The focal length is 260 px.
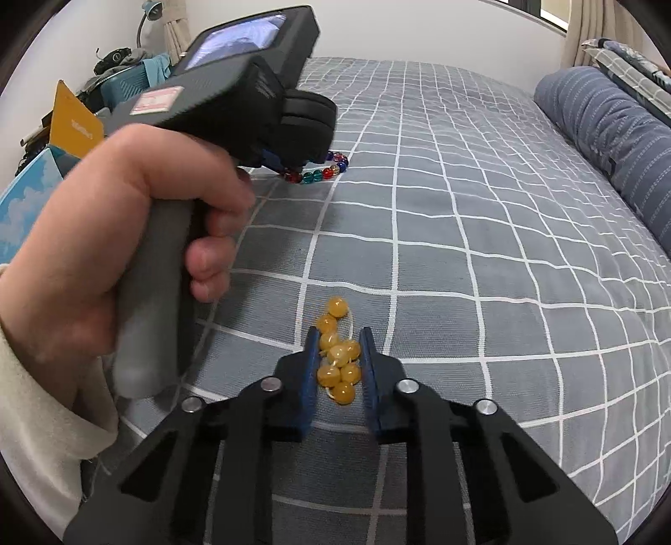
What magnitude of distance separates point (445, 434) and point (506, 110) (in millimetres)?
823

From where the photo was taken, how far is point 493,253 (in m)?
0.15

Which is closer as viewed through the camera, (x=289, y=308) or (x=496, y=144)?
(x=289, y=308)

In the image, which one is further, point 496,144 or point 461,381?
point 496,144

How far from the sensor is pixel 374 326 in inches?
4.72

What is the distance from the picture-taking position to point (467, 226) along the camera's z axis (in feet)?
0.56

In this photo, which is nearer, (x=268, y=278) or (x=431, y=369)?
(x=431, y=369)

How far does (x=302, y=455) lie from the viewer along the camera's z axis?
8.4 centimetres

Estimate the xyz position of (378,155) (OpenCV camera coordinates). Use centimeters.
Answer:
(3.8, -12.4, 25.2)

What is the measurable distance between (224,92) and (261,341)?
0.10m

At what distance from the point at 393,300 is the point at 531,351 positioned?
84mm

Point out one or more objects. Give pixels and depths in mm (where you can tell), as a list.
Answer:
- grey checked bedspread (461,235): 163 mm
- sky-blue box (29,193)
- yellow box (74,120)
- bunched yellow bead bracelet (338,352)

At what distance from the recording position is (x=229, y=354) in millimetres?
110

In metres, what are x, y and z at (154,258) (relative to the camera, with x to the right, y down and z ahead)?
(-0.064, -0.005, 0.072)

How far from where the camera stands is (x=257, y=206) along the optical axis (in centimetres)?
18.1

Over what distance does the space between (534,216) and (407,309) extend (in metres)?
0.17

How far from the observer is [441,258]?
0.15 m

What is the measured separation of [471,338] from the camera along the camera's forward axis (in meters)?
0.12
